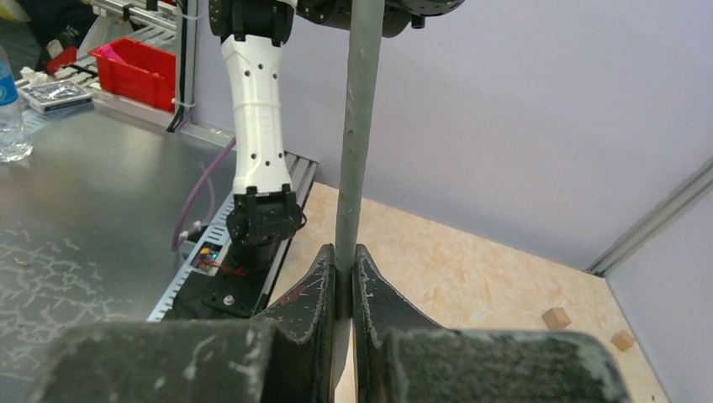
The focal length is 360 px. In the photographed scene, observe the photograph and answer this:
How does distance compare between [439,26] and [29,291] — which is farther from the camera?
[439,26]

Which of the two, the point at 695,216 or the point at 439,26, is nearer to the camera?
the point at 439,26

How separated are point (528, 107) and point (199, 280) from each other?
0.64 meters

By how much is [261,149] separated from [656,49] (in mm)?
653

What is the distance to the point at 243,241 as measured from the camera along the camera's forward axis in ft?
1.59

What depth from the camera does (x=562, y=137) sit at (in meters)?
0.70

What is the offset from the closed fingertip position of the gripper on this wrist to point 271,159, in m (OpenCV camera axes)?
(-0.105, -0.077, 0.315)

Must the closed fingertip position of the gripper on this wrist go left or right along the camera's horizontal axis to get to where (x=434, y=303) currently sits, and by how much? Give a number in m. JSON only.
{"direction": "right", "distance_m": 0.136}

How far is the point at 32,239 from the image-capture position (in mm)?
475

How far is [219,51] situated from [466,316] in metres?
0.66

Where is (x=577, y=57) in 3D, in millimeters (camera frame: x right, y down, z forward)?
(375, -250, 612)

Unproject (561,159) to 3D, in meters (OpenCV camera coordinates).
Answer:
(0.413, -0.091, 0.730)

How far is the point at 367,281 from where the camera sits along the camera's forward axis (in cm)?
10.3

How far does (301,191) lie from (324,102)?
18.5 centimetres

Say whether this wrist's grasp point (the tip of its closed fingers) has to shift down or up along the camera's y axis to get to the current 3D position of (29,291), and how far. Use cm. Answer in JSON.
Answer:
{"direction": "down", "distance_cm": 8.4}

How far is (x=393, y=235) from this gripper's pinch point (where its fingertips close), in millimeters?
573

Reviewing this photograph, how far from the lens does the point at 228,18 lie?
0.42m

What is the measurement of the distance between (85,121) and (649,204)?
1.15 meters

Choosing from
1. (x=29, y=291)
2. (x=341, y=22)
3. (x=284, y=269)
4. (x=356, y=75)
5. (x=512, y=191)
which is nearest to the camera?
(x=356, y=75)

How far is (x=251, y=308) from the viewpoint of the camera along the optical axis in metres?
0.50

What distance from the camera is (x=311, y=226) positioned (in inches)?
26.12

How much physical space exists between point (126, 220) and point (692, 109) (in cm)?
97.1

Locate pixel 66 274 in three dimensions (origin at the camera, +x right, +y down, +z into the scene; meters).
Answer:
(-0.370, 0.090, 0.457)

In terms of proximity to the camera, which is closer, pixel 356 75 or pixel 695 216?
pixel 356 75

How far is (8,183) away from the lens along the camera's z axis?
526 mm

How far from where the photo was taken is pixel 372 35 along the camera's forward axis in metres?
0.08

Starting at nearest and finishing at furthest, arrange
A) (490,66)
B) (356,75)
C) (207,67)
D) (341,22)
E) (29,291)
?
(356,75)
(341,22)
(29,291)
(490,66)
(207,67)
